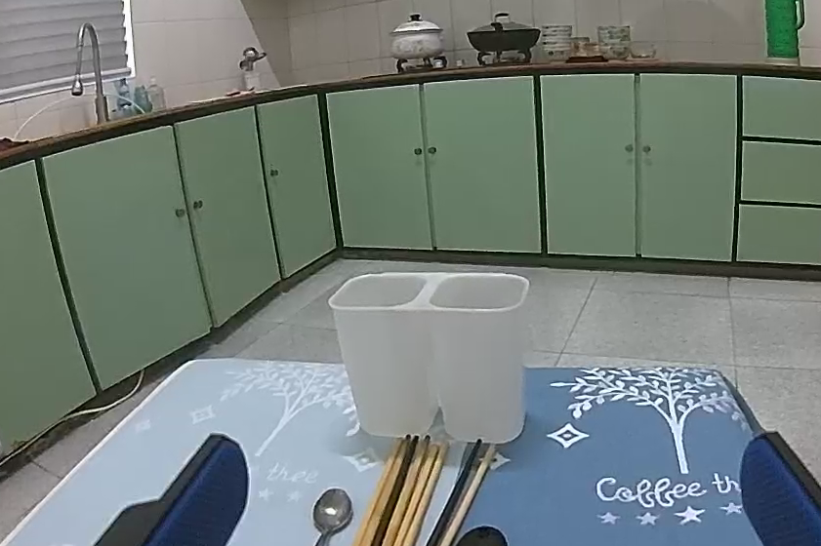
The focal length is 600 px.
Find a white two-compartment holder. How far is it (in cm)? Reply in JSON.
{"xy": [431, 343], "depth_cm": 44.7}
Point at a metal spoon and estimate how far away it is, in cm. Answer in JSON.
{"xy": [333, 511], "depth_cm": 39.2}
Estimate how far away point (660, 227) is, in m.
2.162
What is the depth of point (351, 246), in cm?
262.7
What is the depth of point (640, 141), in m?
2.070
